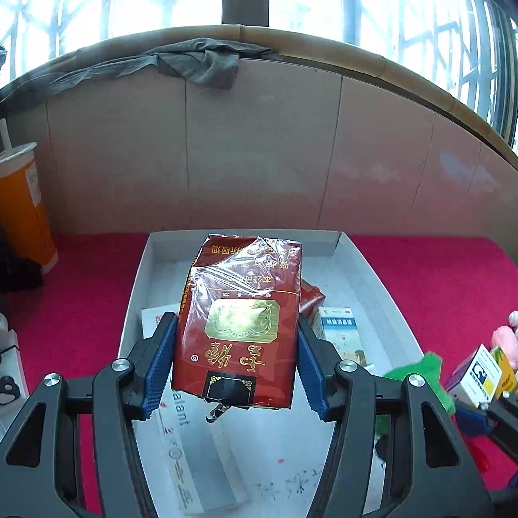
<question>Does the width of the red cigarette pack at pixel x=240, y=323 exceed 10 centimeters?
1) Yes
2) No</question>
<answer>2</answer>
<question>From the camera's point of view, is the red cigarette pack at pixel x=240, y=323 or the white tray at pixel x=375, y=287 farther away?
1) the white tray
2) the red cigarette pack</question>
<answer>1</answer>
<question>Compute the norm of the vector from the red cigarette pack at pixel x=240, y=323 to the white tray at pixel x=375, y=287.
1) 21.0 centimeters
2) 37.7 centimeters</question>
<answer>1</answer>
